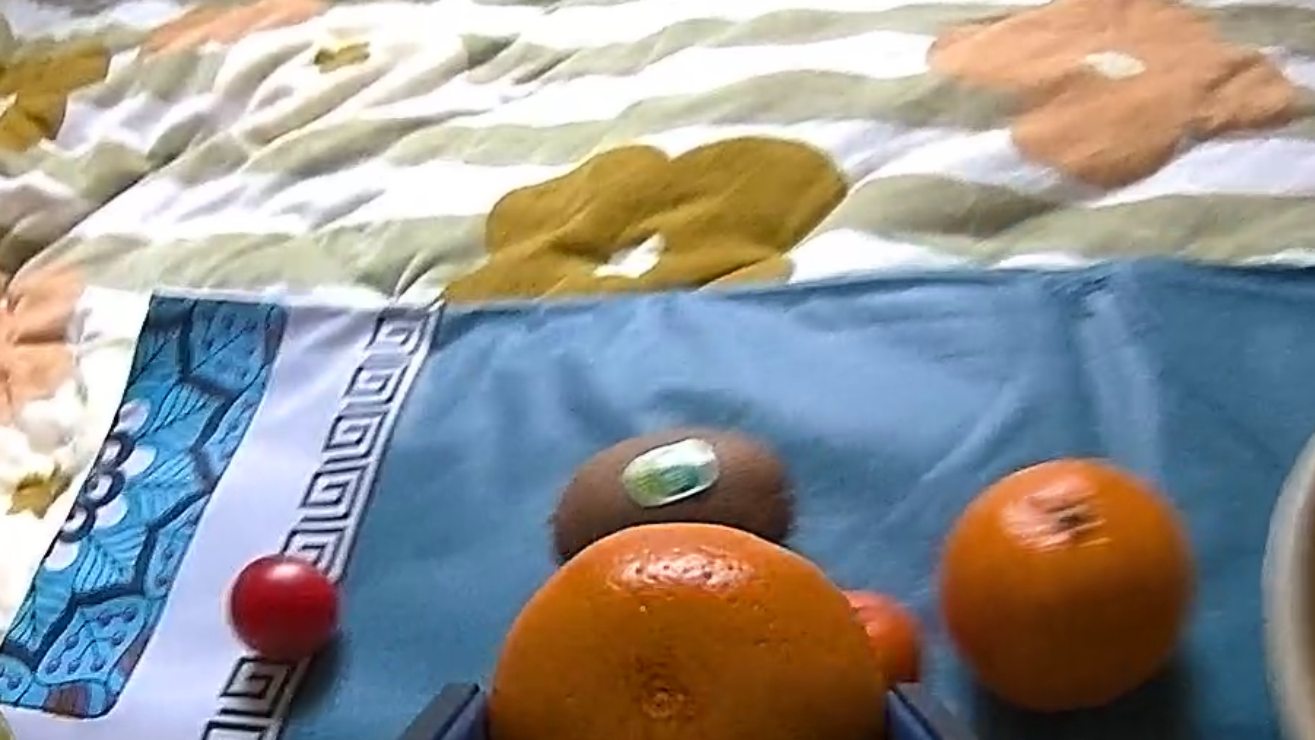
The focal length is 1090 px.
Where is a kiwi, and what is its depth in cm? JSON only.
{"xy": [675, 485], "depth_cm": 28.1}
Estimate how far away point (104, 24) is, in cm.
118.8
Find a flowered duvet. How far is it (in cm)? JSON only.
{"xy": [809, 34], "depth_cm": 88.2}
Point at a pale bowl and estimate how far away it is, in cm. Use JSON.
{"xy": [1306, 545], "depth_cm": 23.5}
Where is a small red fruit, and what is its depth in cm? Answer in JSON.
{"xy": [283, 603], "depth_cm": 29.9}
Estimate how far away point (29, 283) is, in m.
0.901
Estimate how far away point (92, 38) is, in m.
1.152
